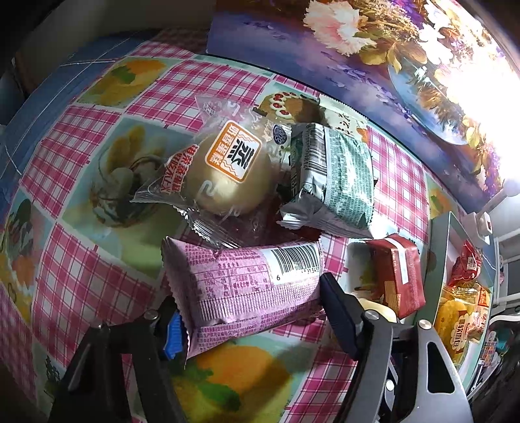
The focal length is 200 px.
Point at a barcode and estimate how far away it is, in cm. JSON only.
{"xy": [295, 261], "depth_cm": 10.6}
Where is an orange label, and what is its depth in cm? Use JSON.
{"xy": [228, 173], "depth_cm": 10.9}
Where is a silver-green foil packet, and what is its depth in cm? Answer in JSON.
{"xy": [332, 183], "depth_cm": 10.5}
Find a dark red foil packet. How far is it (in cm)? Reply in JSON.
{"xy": [397, 274], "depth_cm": 12.9}
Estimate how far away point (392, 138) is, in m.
0.22
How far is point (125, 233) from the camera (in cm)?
12.4
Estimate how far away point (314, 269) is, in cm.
10.8
